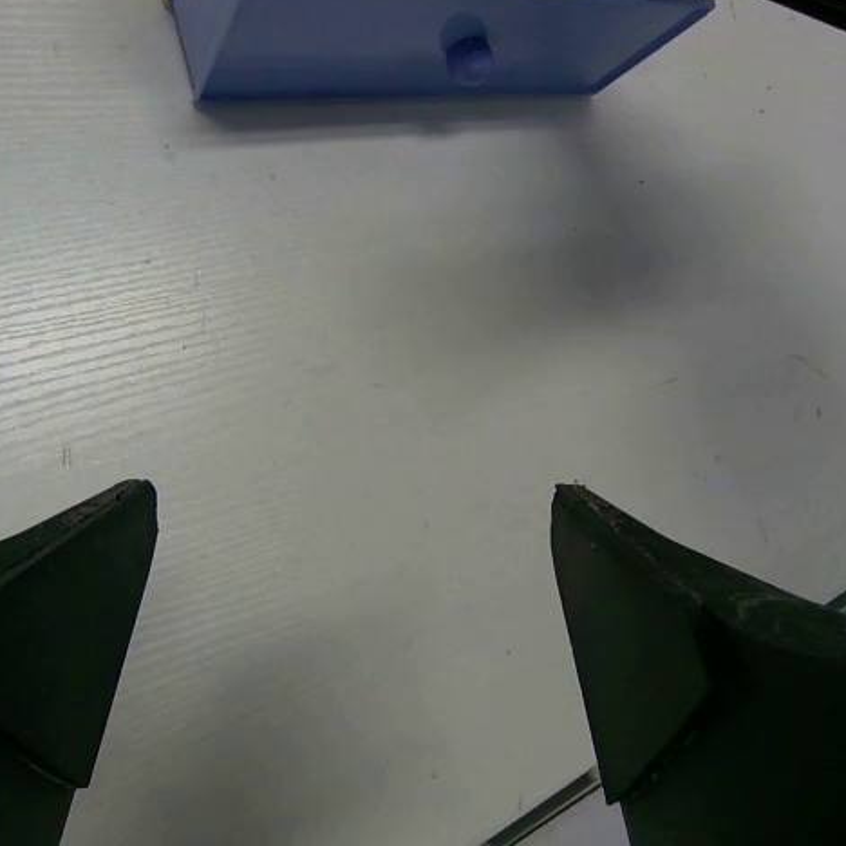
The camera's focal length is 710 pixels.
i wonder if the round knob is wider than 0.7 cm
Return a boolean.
true

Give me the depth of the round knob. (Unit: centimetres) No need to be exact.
29 cm

